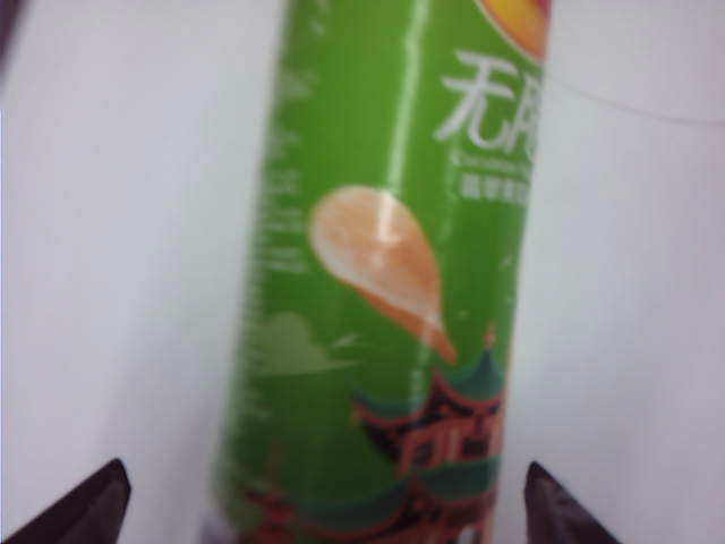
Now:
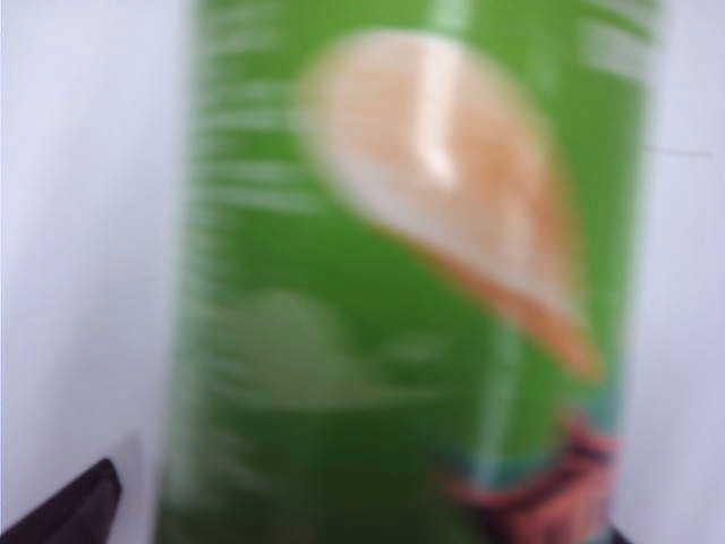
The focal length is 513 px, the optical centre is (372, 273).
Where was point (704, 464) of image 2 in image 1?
out of view
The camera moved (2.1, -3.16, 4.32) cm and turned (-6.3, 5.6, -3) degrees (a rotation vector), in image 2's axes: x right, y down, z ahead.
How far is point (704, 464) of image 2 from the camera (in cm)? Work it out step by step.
In image 1: out of view, so can't triangulate
Estimated depth ≈ 12.3 cm
